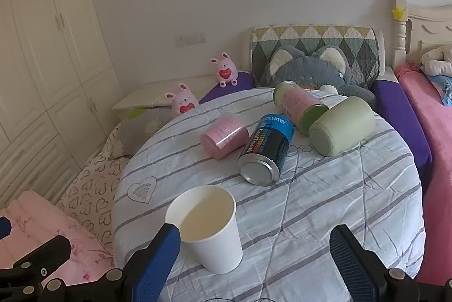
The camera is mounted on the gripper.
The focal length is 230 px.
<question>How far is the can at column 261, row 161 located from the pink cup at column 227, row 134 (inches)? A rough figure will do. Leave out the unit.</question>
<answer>4</answer>
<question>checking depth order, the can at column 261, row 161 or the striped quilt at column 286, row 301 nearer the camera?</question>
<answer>striped quilt</answer>
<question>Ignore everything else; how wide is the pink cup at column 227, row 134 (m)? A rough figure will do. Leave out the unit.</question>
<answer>0.08</answer>
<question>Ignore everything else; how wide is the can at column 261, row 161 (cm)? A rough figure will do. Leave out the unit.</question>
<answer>6</answer>
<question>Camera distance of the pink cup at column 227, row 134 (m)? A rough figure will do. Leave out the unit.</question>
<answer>0.39</answer>
